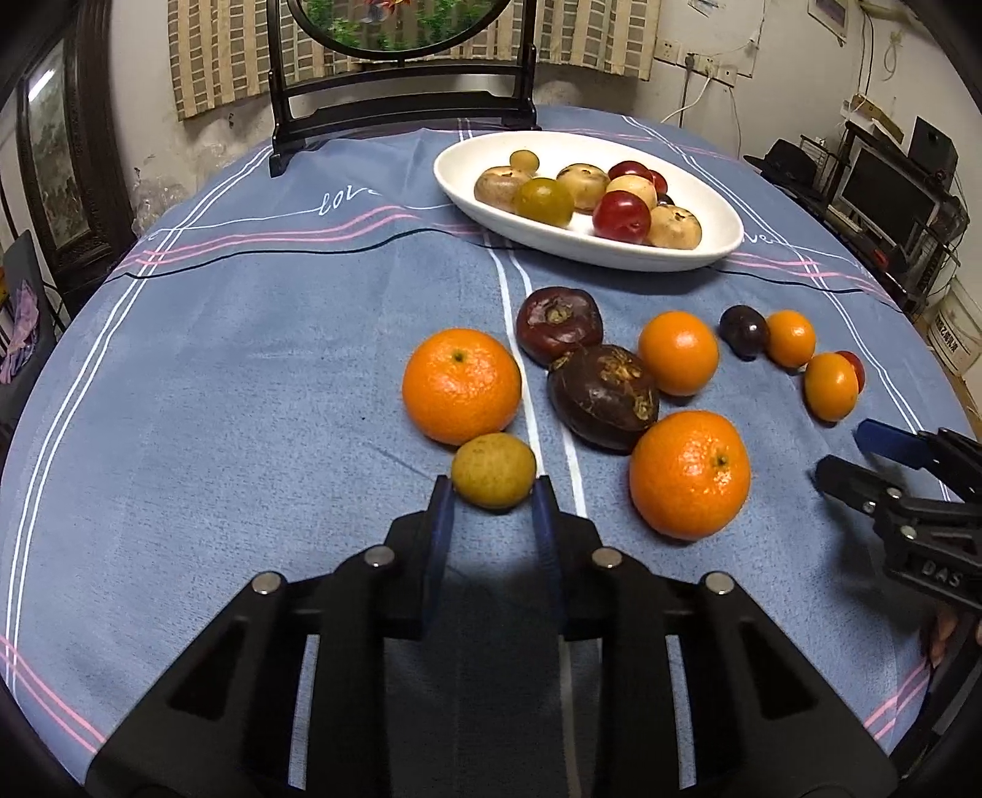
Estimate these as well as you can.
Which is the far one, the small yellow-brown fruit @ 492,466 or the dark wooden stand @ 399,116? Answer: dark wooden stand
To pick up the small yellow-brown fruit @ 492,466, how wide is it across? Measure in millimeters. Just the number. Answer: 27
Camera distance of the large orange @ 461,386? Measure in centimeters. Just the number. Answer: 12.8
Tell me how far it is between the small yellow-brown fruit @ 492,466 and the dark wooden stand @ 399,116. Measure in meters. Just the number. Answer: 0.511
